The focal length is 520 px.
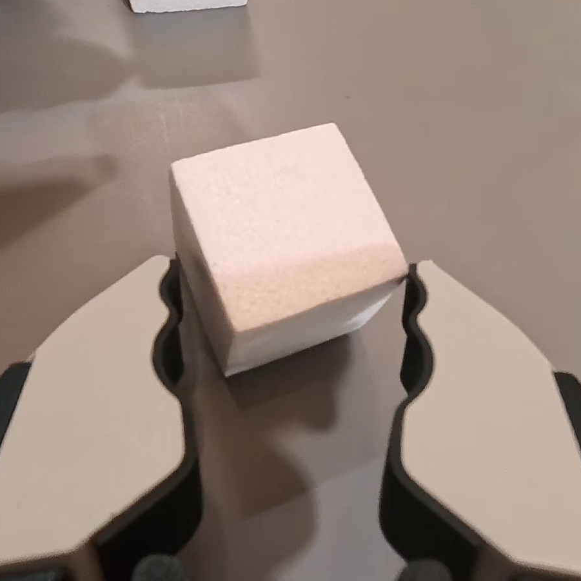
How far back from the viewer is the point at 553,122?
0.225m

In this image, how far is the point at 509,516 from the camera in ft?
0.221

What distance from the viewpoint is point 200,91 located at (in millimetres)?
202

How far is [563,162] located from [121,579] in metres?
0.223

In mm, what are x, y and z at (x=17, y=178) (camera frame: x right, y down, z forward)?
(-92, -38, 177)

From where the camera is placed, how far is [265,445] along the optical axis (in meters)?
0.157

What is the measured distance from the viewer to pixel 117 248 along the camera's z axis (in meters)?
0.173

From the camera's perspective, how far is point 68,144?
0.184 meters

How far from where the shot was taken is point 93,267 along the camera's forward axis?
169mm

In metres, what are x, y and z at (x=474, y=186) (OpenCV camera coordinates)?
(0.073, -0.041, 0.205)

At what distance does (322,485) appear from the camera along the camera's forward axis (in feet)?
0.508

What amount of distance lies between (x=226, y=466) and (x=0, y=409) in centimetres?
8.3

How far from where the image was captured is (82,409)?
0.083 m

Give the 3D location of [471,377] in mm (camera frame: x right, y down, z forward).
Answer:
(32, 15, 90)
